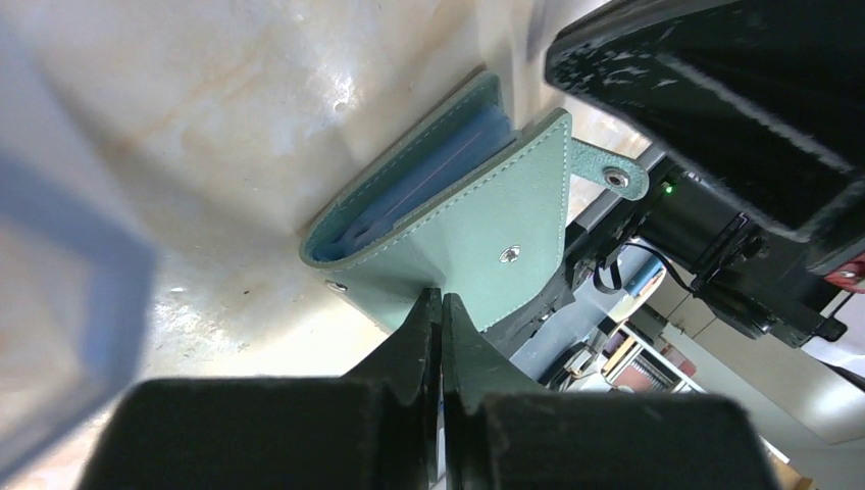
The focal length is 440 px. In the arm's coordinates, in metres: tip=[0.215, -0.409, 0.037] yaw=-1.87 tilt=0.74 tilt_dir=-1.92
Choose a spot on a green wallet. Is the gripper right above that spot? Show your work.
Green wallet: pixel (475, 244)
Going straight down, the gripper lands at: (396, 261)
Offset right in the image ≈ 0.011 m
Offset up in the image ≈ 0.025 m
Image right, in the arm's axes = (cos(yaw), sin(yaw)) = (cos(-1.87), sin(-1.87)) = (-0.295, -0.956)
Image up, in the arm's axes = (-sin(yaw), cos(yaw)) = (0.956, -0.295)
Move = offset right × image right + offset up × image up = 0.011 × (-0.295, -0.956) + 0.025 × (0.956, -0.295) = (0.021, -0.018) m
Goal = tip + move = (0.215, -0.409) + (0.021, -0.018) = (0.236, -0.427) m
Length of the move = √(0.021² + (-0.018)²) = 0.028 m
Lined up (within 0.02 m)? 0.028 ≥ 0.02, so no
